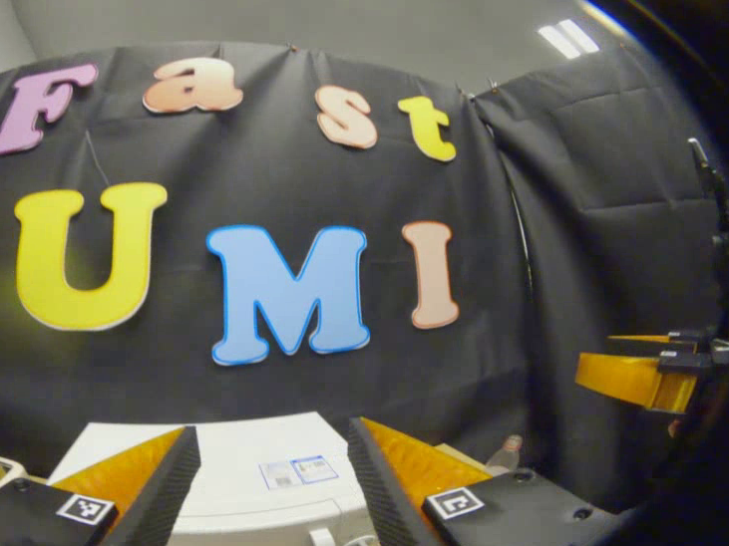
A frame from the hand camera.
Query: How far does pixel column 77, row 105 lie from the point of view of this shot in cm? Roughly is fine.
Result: 44
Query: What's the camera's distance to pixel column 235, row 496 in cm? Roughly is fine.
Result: 25
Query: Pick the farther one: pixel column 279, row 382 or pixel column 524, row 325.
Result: pixel column 524, row 325
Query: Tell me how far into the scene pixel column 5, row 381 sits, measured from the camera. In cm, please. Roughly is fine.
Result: 28
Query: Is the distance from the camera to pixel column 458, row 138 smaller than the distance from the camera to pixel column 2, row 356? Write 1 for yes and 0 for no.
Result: 0
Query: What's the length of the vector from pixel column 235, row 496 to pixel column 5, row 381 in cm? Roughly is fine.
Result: 55
